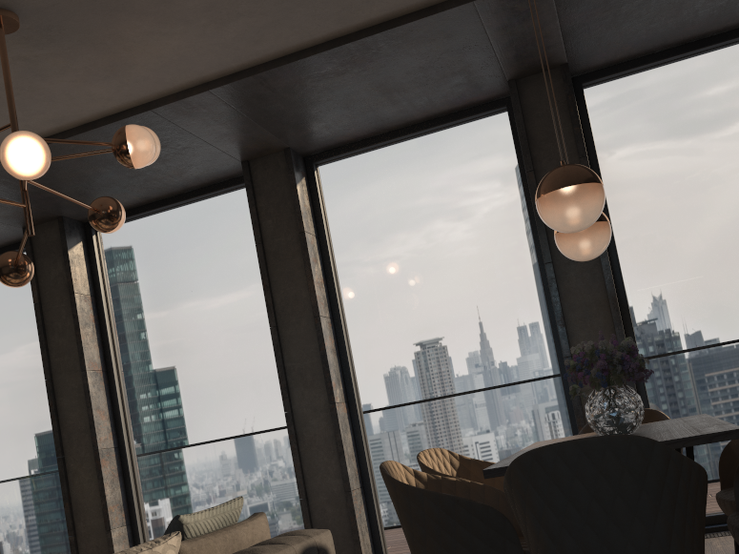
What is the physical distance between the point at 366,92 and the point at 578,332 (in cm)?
197

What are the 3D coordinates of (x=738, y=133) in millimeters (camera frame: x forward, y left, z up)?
(5365, -2280, 874)

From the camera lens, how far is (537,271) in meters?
5.63

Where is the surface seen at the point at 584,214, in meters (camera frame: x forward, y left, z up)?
(2.93, -0.73, 0.21)

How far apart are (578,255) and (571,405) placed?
2.05 m

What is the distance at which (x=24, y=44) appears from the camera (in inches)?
162

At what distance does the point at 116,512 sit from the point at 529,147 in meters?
3.95

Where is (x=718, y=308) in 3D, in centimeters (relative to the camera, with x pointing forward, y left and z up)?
(526, -216, -20)

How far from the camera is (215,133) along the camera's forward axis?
549 centimetres

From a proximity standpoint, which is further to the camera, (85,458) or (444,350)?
(85,458)

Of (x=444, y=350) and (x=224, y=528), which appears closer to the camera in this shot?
(x=224, y=528)

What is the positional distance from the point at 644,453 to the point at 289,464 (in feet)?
13.8

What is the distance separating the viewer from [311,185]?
6.16 meters

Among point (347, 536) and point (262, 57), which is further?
point (347, 536)

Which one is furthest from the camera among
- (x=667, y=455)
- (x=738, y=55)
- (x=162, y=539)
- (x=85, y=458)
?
(x=85, y=458)

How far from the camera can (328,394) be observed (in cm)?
565

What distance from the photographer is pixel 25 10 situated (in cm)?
385

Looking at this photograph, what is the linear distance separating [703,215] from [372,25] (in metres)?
2.40

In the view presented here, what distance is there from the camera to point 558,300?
527 cm

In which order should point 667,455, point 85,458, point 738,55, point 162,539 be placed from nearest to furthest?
1. point 667,455
2. point 162,539
3. point 738,55
4. point 85,458

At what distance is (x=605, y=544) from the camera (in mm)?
2104

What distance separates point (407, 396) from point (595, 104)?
229 cm

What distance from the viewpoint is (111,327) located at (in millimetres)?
6581
